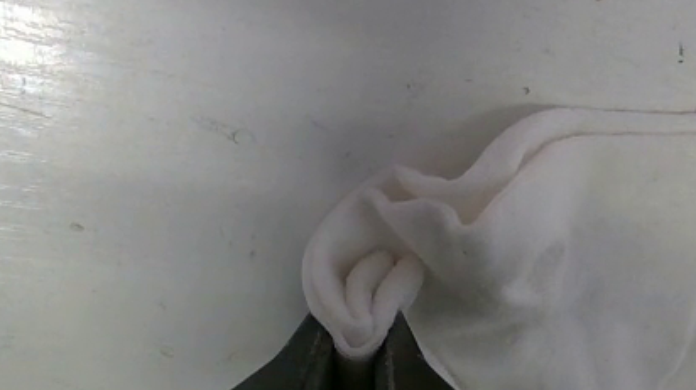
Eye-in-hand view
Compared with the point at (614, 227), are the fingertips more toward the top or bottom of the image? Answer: bottom
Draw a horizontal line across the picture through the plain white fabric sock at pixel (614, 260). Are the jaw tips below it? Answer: yes
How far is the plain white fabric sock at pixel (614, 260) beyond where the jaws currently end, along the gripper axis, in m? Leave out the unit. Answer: 0.02
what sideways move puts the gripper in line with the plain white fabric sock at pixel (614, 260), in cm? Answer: right by 6
